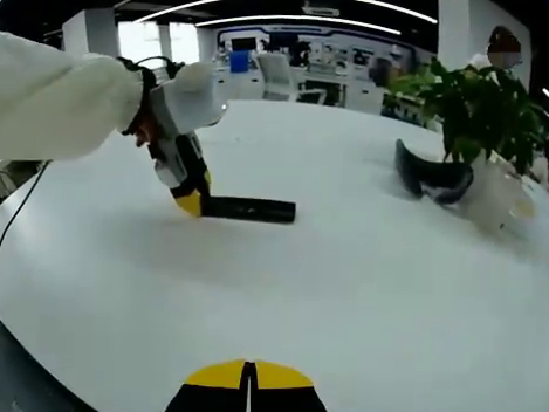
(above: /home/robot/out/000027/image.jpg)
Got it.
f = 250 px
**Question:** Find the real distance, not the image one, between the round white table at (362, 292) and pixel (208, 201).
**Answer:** 242mm.

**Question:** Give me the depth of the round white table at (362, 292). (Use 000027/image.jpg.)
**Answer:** 251mm.

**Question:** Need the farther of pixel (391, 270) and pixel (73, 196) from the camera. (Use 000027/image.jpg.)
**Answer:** Pixel (73, 196).

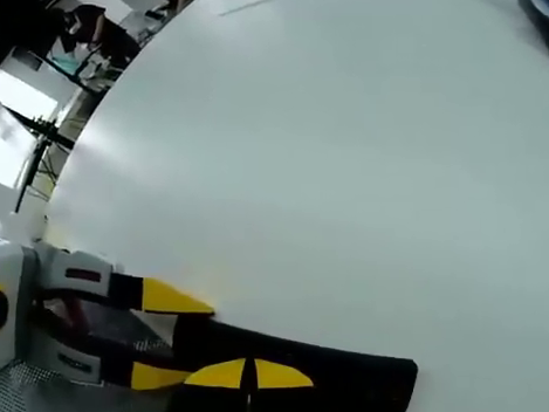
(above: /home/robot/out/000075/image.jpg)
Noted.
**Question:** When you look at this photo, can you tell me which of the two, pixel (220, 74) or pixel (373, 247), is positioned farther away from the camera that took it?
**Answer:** Pixel (220, 74).

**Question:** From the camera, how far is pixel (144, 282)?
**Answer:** 112mm.

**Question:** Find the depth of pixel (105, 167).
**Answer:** 340mm.

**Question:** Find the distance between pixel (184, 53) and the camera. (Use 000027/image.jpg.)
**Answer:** 4366mm.

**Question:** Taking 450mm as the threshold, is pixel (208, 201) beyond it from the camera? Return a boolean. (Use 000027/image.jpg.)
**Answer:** False

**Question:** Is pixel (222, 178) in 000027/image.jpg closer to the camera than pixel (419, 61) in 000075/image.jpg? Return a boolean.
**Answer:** False

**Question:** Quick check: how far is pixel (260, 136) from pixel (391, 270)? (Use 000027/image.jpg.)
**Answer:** 482mm.

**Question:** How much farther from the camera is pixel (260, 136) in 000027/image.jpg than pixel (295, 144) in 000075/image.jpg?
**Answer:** 453mm.

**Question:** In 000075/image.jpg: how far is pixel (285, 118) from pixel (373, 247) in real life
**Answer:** 131mm.

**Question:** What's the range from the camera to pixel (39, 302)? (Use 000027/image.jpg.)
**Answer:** 194mm.

